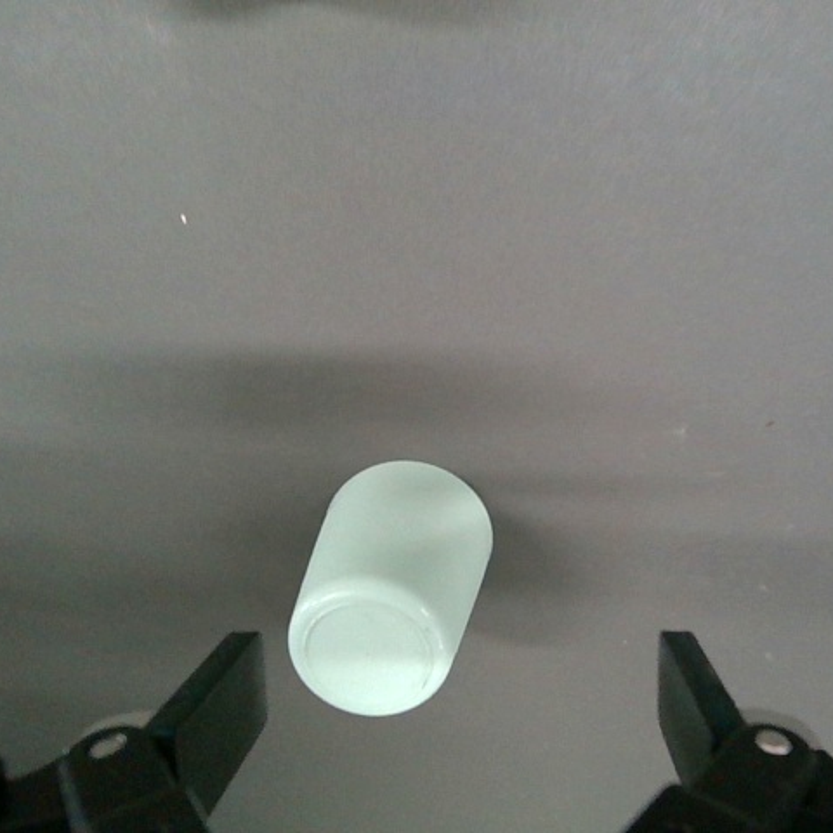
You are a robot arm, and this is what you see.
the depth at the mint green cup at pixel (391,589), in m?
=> It's roughly 0.204 metres from the lens.
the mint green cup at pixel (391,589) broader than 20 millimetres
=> yes
